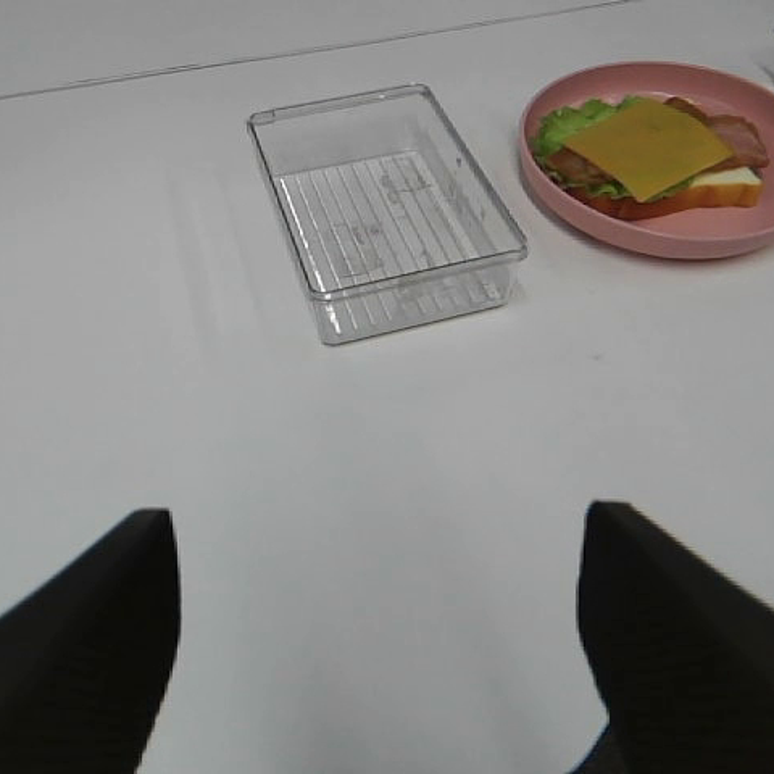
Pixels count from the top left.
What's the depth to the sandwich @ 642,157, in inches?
21 inches.
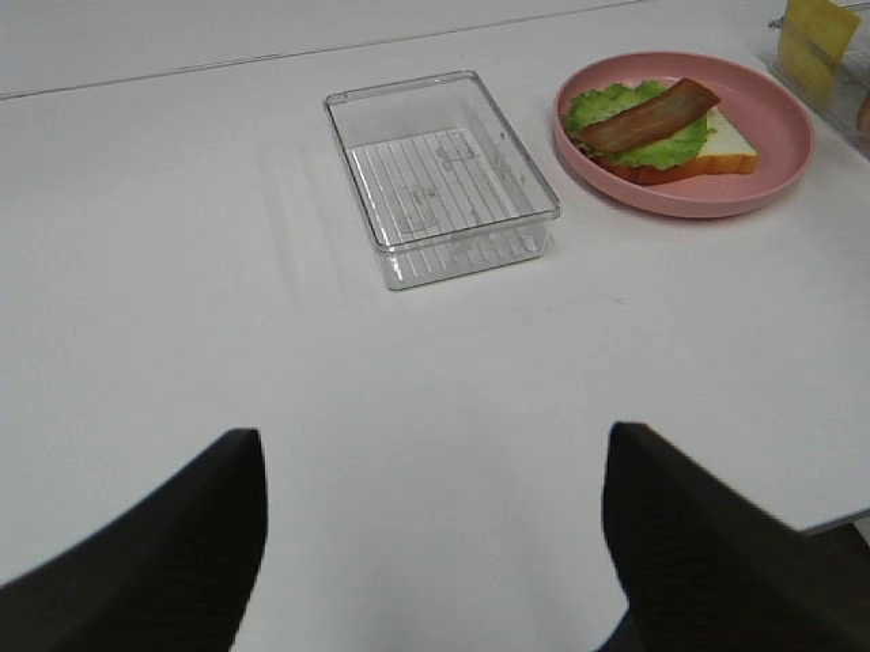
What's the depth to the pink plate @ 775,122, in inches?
23 inches.
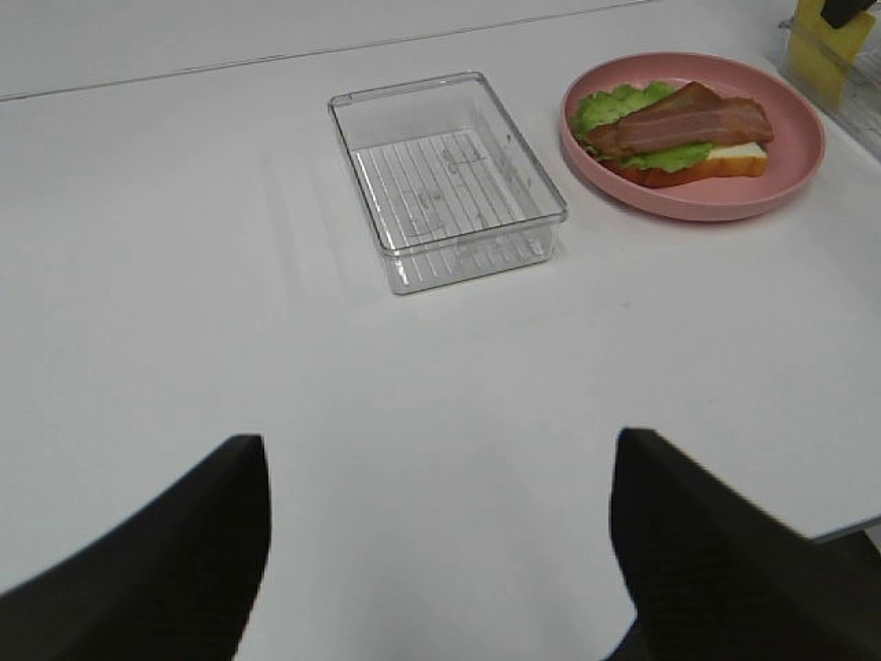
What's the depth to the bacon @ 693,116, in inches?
22 inches.
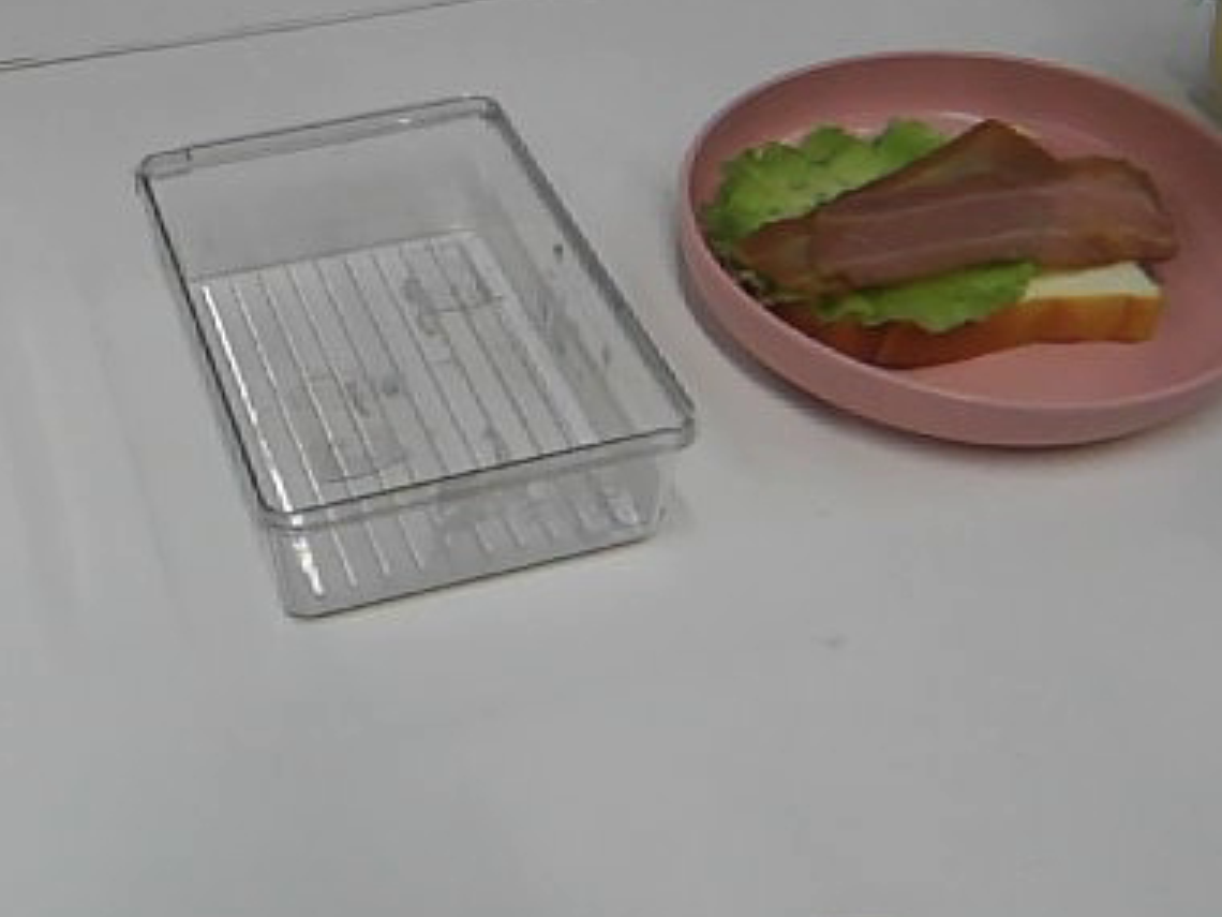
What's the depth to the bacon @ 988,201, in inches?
22 inches.
